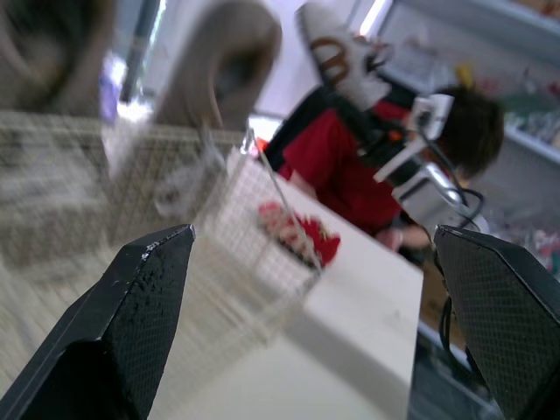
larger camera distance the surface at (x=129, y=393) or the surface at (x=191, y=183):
surface at (x=191, y=183)
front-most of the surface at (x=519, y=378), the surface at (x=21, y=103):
surface at (x=519, y=378)
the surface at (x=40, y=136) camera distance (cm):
19
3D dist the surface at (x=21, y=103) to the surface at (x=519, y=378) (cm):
22
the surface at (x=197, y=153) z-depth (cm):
28
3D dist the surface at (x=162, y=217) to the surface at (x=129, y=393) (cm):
24
